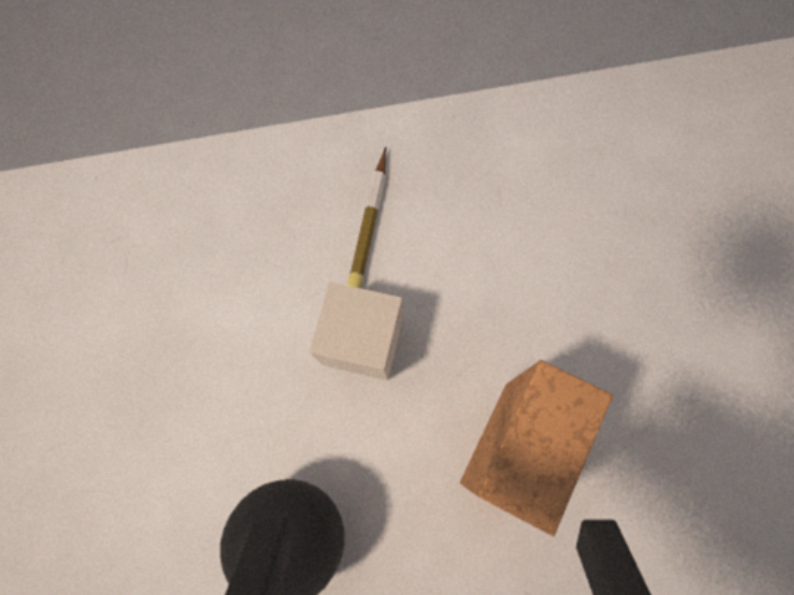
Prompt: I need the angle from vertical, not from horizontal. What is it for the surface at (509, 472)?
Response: 90 degrees.

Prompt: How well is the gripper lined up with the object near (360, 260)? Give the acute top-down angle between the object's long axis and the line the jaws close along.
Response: 80 degrees.

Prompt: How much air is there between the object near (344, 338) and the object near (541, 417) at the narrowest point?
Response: 6.0cm.

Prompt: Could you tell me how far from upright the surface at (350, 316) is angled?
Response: 90 degrees.

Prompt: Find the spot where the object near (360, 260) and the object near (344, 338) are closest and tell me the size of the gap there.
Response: 0.9cm.

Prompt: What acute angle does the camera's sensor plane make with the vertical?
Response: 72 degrees.

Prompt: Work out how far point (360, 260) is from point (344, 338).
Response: 6.2cm.

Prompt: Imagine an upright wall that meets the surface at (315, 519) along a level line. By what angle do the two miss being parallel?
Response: 39 degrees.

